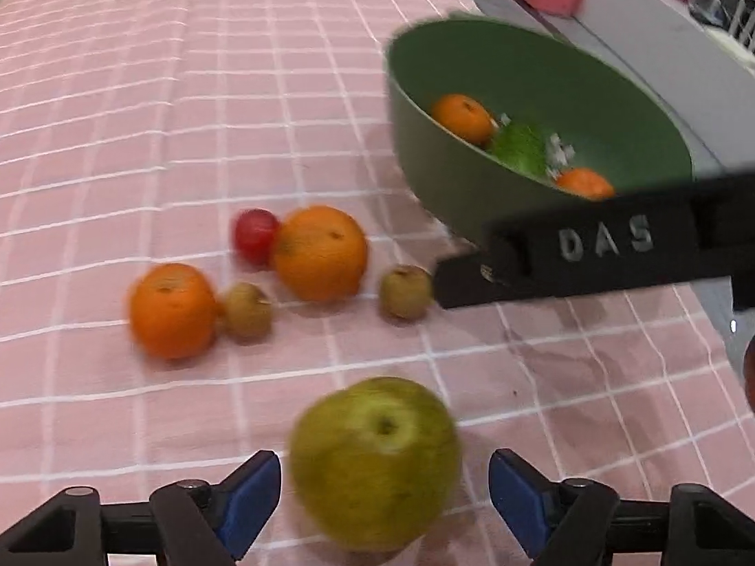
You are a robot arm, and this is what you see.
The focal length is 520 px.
Moving straight at a fixed speed, which of the red cherry tomato at x=253, y=235 or the green pear would take the camera more seconds to touch?
the red cherry tomato

Once the image is turned upside down by a half-turn rotation, is the green pear on the right or left of the red cherry tomato at x=253, y=235?
left

Which way, right or left in the camera view, would the green pear need to slide to close the horizontal gap with the red cherry tomato at x=253, y=235?
left

In a Cartesian frame with y pointing up over the image, would subtracting the y of the red cherry tomato at x=253, y=235 from the y of the green pear give a positive or negative number?
negative

Which direction should the green pear be pushed, toward the camera or away from the camera, so it ends up the same distance from the lens as the red cherry tomato at x=253, y=235?
away from the camera

